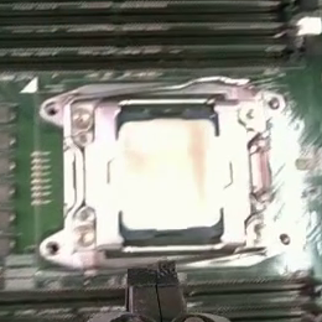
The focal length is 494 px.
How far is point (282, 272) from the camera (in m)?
0.20
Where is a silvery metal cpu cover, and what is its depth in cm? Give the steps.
Position in the image: (164, 94)
Edge pixels: (63, 173), (270, 173)
Span in pixels = 270 - 63 = 207 px
Actual span ≈ 8.4 cm
Distance from the camera = focal length × actual span / span in pixels = 494 × 8.4 / 207 = 20.0 cm
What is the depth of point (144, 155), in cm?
19.6
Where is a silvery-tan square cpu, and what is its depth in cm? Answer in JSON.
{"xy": [165, 176], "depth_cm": 19.5}
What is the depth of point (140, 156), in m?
0.20
